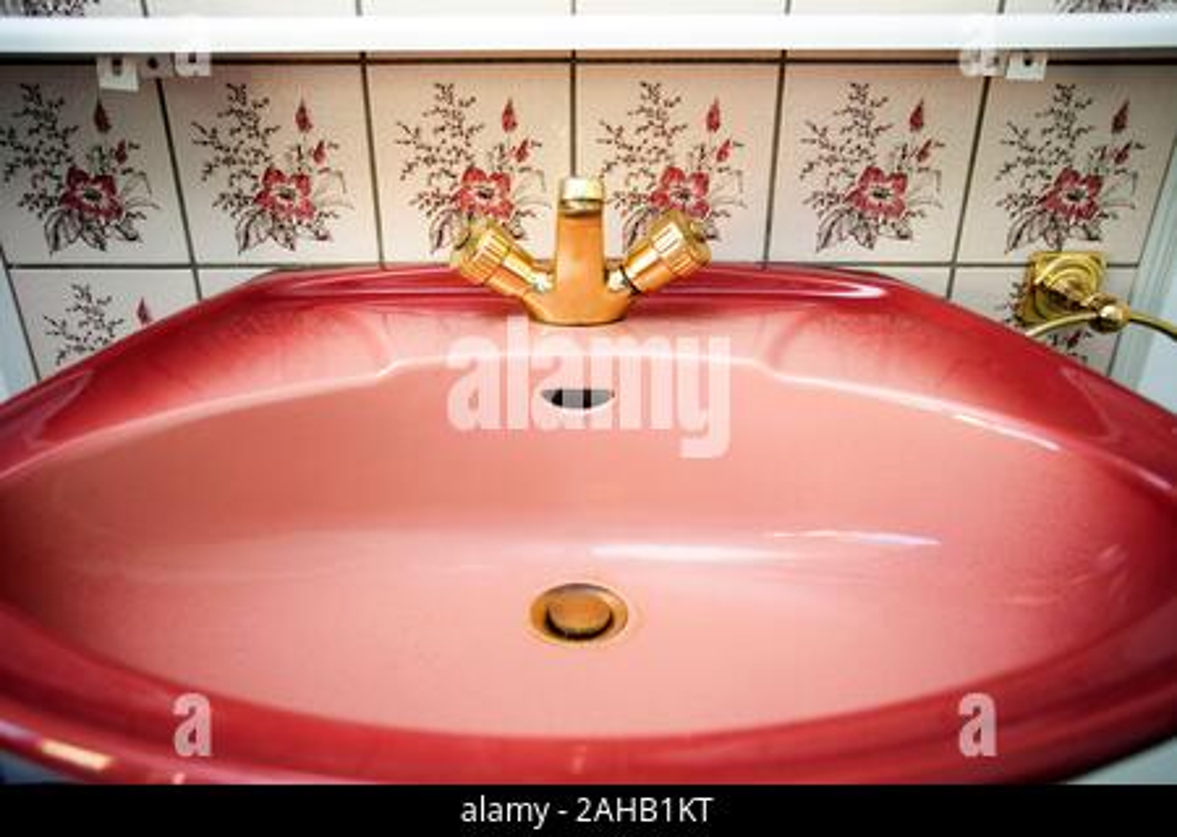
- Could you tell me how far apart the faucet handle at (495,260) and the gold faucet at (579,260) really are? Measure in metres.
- approx. 0.053 m
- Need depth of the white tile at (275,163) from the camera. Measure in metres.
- approx. 0.760 m
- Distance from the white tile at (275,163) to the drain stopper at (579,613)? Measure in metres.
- approx. 0.382 m
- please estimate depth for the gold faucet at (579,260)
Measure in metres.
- approx. 0.683 m
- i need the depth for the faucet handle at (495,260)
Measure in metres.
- approx. 0.677 m
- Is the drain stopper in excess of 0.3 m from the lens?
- yes
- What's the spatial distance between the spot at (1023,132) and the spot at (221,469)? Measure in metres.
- approx. 0.588 m
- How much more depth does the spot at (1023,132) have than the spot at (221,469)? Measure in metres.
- approx. 0.118 m
